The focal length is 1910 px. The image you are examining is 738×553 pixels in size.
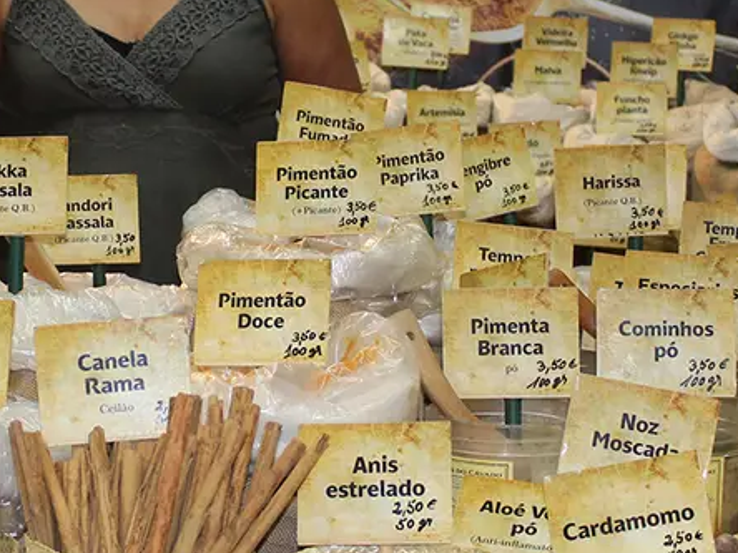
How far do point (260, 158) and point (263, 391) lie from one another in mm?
362

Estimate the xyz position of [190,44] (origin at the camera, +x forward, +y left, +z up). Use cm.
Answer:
(281, 26, 34)

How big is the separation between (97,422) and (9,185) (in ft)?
1.37

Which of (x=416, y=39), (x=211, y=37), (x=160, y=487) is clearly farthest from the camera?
(x=416, y=39)

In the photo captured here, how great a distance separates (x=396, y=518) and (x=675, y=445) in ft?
0.81

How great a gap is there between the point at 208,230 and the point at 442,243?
0.36 meters

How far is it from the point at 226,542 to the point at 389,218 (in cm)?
66

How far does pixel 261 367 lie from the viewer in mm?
1825

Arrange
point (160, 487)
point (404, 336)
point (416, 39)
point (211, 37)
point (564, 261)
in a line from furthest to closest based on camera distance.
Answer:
point (416, 39) → point (211, 37) → point (564, 261) → point (404, 336) → point (160, 487)

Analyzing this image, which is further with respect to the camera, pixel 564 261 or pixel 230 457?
pixel 564 261

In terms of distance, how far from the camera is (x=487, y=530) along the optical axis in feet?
5.48

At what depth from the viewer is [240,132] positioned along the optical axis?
291 centimetres

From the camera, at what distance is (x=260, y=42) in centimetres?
285

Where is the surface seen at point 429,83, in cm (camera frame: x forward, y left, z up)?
(512, -16, 52)

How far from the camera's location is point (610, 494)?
5.17 feet

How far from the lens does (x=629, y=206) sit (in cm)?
236

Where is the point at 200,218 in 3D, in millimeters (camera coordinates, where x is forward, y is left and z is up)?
(2268, 201, 69)

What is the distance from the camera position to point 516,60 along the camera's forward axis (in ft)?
13.5

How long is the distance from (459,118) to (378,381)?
97 cm

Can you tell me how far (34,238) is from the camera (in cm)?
213

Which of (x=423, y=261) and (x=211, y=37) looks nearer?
(x=423, y=261)

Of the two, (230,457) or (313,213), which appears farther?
(313,213)

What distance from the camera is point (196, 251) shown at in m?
2.15
